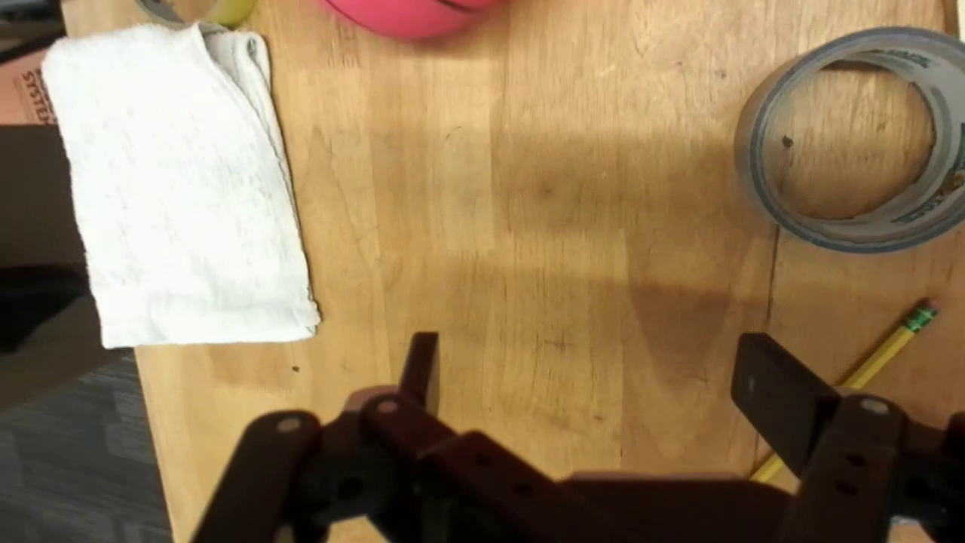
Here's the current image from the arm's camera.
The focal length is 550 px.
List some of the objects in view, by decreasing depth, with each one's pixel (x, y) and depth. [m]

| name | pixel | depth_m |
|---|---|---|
| orange cardboard box | [25, 99] | 0.681 |
| white cloth | [184, 204] | 0.371 |
| yellow pencil | [926, 311] | 0.269 |
| gray duct tape roll | [933, 204] | 0.243 |

